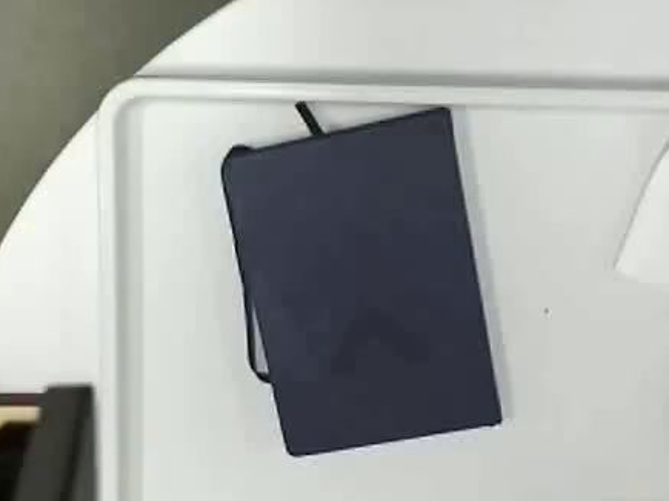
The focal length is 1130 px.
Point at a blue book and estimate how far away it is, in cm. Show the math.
Position in the image: (343, 200)
Edge pixels: (334, 132), (387, 441)
Apparent size = √((387 − 334)² + (441 − 132)²) = 314 px
Real size ≈ 21.2 cm
Distance = focal length × real size / apparent size = 1130 × 21.2 / 314 = 76.3 cm
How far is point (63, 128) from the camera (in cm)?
153.4
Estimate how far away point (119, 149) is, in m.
0.738
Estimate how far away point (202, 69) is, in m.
0.733
